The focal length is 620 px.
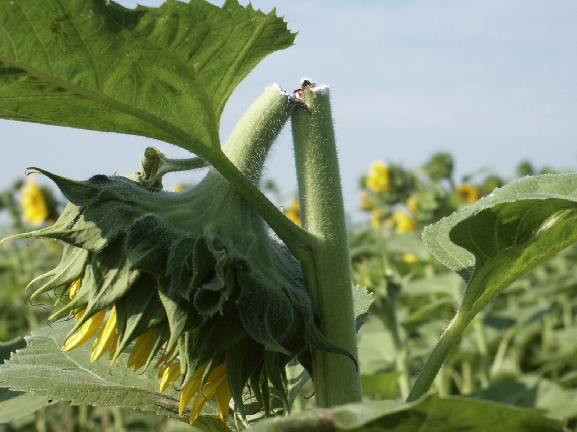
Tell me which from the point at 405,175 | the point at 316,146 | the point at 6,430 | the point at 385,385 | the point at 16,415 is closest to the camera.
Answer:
the point at 316,146

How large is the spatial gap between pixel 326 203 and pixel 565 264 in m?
5.50

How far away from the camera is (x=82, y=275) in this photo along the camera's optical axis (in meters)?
0.82

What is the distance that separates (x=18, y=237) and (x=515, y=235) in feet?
2.34

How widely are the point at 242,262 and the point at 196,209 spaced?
0.11 metres

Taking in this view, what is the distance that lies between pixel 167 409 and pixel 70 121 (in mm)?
461

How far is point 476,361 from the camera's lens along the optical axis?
157 inches

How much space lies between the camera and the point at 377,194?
283 inches

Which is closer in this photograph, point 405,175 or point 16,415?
point 16,415

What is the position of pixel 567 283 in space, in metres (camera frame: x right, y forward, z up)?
(2.02, 4.51, -0.49)

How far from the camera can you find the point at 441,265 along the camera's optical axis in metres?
4.84

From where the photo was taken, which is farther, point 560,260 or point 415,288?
point 560,260

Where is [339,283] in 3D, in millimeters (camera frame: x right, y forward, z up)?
(70, 859, -94)

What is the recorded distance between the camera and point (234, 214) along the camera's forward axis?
0.83 meters

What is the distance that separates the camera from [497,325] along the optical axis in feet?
12.6

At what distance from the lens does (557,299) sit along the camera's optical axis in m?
4.45

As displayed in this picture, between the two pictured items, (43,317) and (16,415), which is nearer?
(16,415)

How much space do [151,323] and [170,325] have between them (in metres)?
0.03

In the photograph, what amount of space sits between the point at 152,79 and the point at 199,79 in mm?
60

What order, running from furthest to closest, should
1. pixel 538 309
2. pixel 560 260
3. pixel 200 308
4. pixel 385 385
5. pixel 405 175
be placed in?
pixel 405 175 → pixel 560 260 → pixel 538 309 → pixel 385 385 → pixel 200 308

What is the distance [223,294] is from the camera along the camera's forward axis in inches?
28.9

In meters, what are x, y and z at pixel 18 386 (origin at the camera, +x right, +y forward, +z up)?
(-0.42, 0.96, -0.26)

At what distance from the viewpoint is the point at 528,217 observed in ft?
2.77
